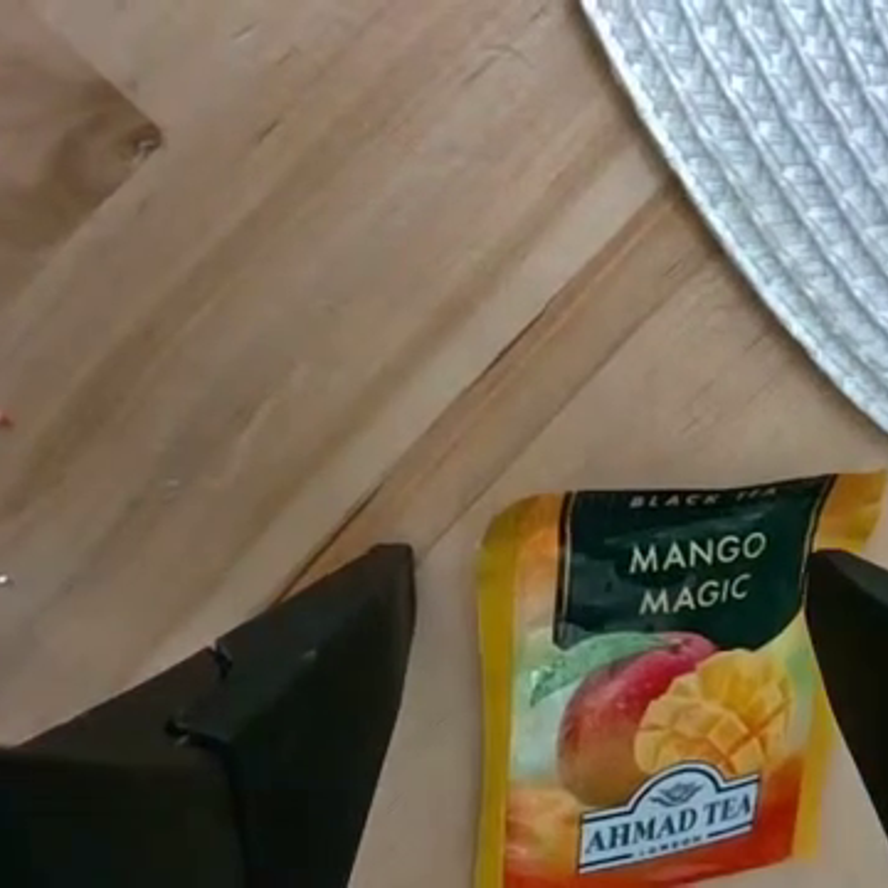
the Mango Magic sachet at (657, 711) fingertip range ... 1.7 cm
